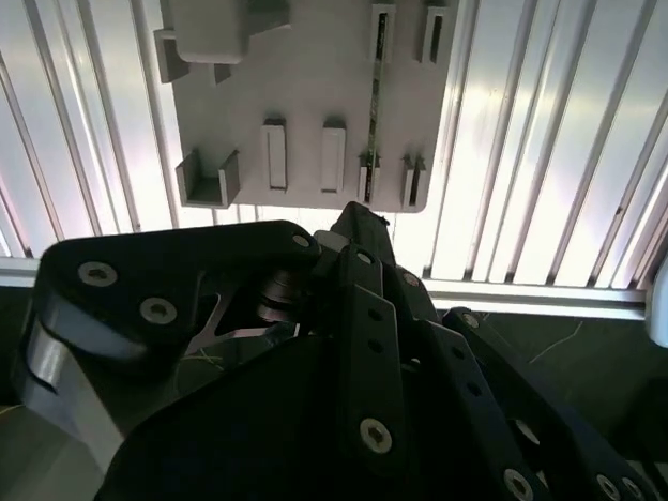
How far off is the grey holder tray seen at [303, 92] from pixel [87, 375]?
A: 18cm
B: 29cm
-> B
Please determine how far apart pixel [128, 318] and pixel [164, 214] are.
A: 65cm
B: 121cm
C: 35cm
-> C
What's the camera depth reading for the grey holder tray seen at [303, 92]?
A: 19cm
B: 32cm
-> B
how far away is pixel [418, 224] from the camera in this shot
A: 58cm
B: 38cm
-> B
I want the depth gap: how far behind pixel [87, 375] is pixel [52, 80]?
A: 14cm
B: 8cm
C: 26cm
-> C
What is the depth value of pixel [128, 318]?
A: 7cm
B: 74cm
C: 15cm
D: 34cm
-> A
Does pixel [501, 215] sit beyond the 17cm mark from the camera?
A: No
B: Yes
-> B
